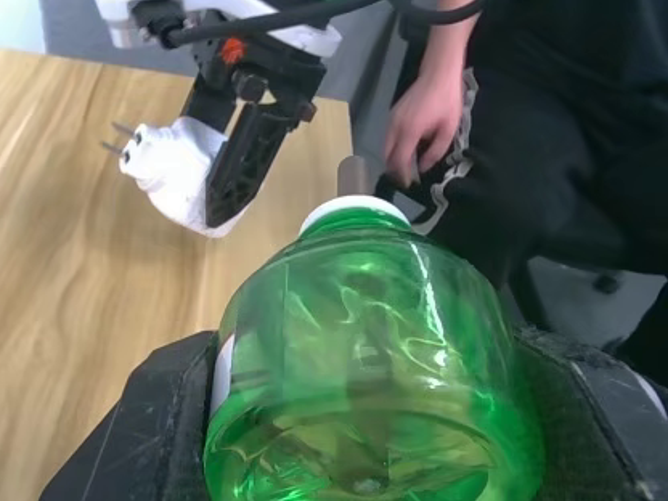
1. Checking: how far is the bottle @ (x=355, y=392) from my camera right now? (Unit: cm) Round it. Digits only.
7
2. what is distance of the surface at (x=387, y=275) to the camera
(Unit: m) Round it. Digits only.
0.08
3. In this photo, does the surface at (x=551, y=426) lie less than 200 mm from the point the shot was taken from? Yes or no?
Yes
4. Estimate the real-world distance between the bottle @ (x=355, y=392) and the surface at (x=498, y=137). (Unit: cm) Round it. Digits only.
86
